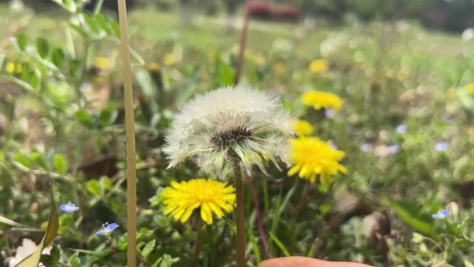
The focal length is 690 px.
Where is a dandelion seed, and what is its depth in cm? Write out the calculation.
Location: (231, 130)
Endpoints: (167, 136), (293, 123)
Size in the image = sqrt((293 - 167)**2 + (136 - 123)**2) = 127 px
Real size ~ 5.1 cm
Distance = focal length * real size / size in the image = 690 * 5.1 / 127 = 27.7 cm
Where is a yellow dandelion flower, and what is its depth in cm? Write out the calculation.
Location: (198, 198)
Endpoints: (163, 202), (235, 197)
Size in the image = sqrt((235 - 163)**2 + (202 - 197)**2) = 72 px
Real size ~ 3.3 cm
Distance = focal length * real size / size in the image = 690 * 3.3 / 72 = 31.6 cm
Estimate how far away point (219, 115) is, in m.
0.277
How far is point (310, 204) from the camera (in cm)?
38.9
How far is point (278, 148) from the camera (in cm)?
27.6
